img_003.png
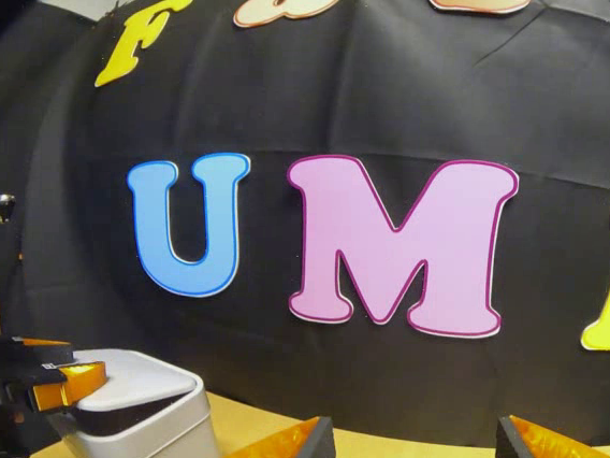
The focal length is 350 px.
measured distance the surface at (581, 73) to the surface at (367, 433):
38.8 in
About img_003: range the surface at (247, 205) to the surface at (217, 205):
2.8 in
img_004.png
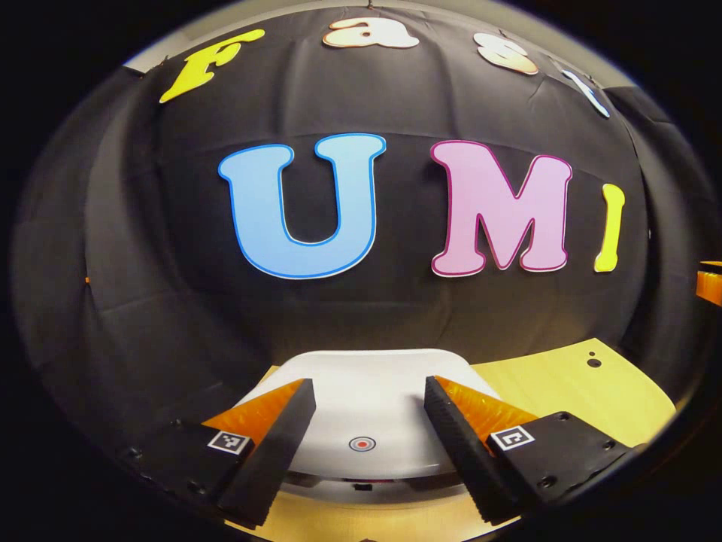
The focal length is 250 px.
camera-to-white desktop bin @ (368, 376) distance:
8.3 in
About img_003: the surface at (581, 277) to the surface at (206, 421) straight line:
26.6 in
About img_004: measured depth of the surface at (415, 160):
15.7 in
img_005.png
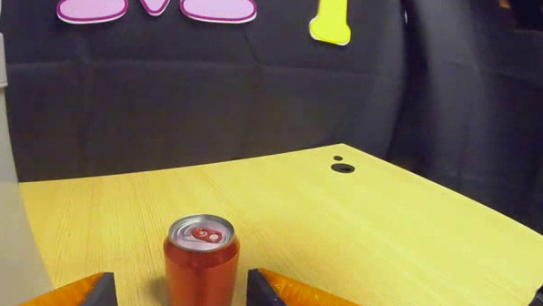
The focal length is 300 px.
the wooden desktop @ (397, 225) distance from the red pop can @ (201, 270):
14.7 in
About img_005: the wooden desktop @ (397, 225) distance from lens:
17.9 in
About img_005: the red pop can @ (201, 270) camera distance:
8.0 in
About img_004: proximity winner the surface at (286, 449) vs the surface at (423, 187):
The surface at (286, 449)
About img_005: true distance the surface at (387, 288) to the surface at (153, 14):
22.5 in
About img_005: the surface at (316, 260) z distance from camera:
14.3 in
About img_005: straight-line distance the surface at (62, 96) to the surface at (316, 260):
19.2 in
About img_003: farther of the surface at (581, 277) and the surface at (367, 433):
The surface at (367, 433)
